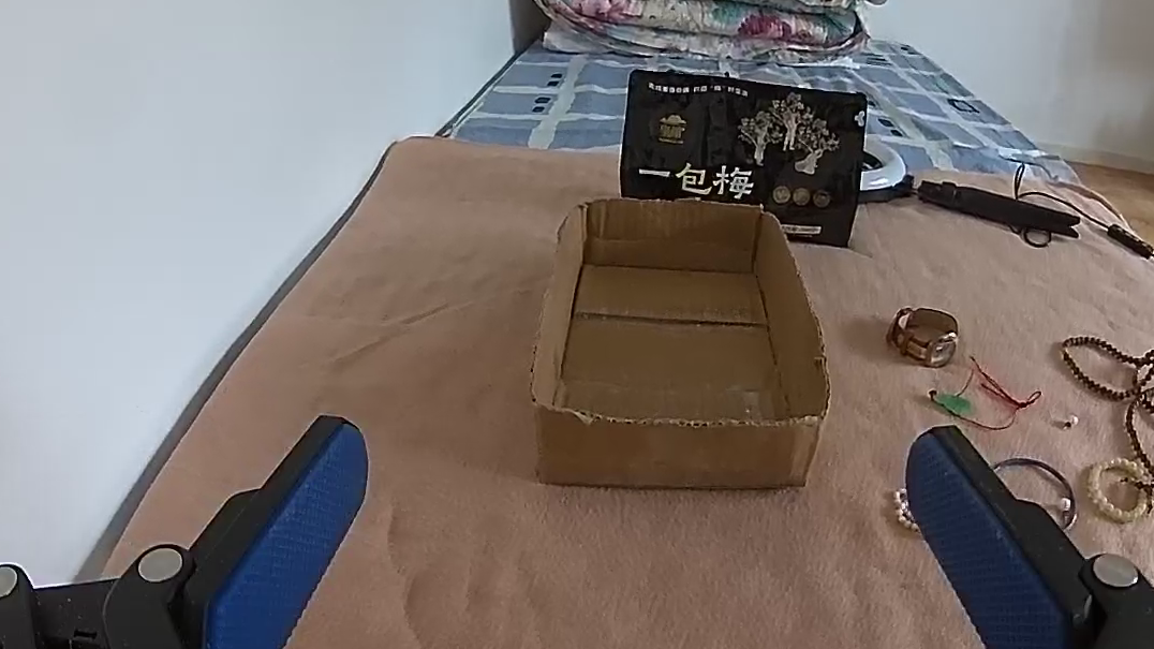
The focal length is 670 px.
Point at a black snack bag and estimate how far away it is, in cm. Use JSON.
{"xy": [785, 150], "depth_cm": 62.9}
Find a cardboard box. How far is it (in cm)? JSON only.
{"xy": [678, 364], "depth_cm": 47.1}
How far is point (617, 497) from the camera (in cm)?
37.0
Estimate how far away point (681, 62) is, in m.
1.331
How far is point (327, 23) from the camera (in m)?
0.581
